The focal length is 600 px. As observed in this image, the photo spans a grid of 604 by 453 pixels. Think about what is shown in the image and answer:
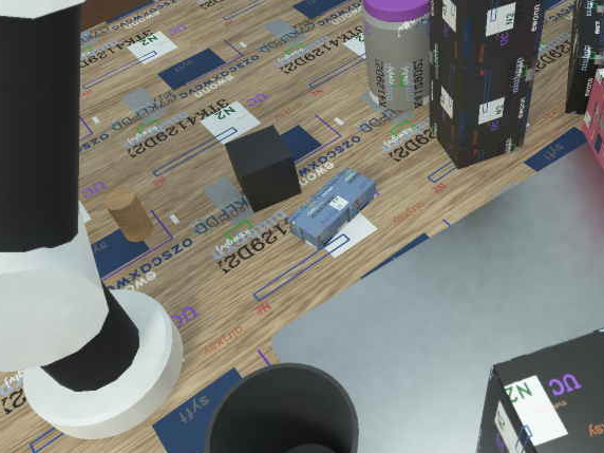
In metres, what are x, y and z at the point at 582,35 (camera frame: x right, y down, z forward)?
(0.280, -0.191, 0.582)

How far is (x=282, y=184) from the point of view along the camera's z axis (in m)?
0.59

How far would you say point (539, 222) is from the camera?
1.752ft

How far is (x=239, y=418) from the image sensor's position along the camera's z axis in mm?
384

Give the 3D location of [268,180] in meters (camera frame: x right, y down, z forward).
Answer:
(-0.031, -0.044, 0.576)

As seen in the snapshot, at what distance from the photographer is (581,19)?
23.57 inches

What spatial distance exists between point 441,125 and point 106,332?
0.36m

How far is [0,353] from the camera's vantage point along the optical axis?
1.231 feet

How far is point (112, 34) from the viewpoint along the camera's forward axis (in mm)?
853

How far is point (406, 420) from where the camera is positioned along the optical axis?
0.44m

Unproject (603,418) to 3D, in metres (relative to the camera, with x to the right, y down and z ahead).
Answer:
(0.119, 0.076, 0.229)

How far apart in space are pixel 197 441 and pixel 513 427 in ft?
0.93

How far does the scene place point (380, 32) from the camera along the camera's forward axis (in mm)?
585

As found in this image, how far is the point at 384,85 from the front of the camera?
63.3cm

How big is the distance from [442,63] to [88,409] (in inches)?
16.13
